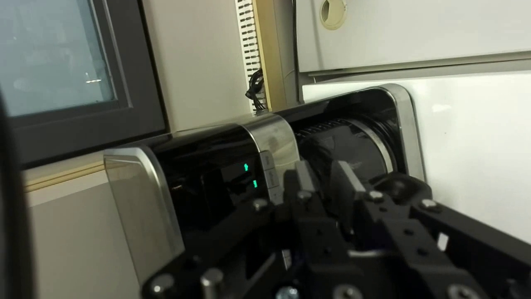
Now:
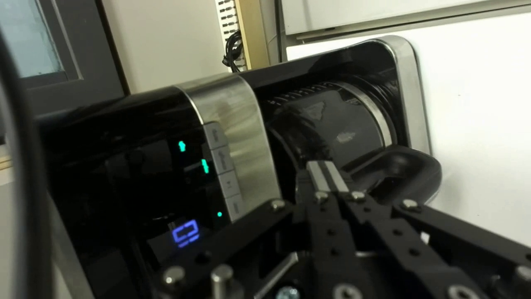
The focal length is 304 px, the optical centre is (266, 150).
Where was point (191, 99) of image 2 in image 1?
[251, 133]
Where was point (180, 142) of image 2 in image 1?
[245, 164]
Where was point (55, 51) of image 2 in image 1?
[110, 83]
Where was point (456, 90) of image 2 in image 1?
[444, 128]
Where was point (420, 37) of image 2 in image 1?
[415, 85]
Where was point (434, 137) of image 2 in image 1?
[427, 165]
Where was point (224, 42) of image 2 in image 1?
[247, 77]
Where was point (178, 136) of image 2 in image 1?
[244, 160]
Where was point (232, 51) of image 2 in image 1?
[255, 86]
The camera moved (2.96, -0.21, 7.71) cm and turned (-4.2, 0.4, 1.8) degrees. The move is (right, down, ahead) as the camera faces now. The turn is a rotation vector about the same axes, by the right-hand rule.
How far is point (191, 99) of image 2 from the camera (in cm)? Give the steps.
Match in image 1: (251, 133)
Lens distortion: small
Without the rotation = (251, 133) rotated by (4.2, -0.4, -1.8) degrees = (248, 111)
Parallax in x = 248 - 191 = 57 px
Pixels from centre = 248 - 266 = -18 px
Depth = (focal length * move right - pixels from centre * move ahead) / parallax = (304 * 2.96 - (-18) * 7.71) / 57 = (899.84 - (-138.78)) / 57 = 1038.62 / 57 = 18.2 cm
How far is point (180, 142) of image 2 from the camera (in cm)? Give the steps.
Match in image 1: (245, 164)
Lens distortion: small
Without the rotation = (245, 164) rotated by (4.2, -0.4, -1.8) degrees = (243, 142)
Parallax in x = 243 - 180 = 63 px
Pixels from centre = 243 - 266 = -23 px
Depth = (focal length * move right - pixels from centre * move ahead) / parallax = (304 * 2.96 - (-23) * 7.71) / 63 = (899.84 - (-177.33)) / 63 = 1077.17 / 63 = 17.1 cm
